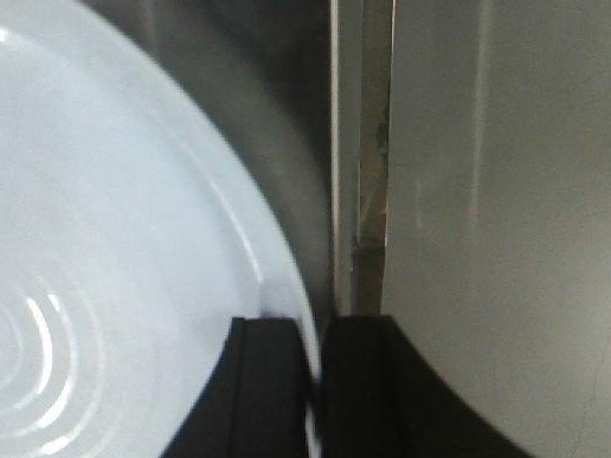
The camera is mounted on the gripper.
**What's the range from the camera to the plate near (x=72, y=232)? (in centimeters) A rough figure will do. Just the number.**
13

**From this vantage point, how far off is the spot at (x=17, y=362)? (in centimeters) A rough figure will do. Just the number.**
13

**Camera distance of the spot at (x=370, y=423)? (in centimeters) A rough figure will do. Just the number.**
8

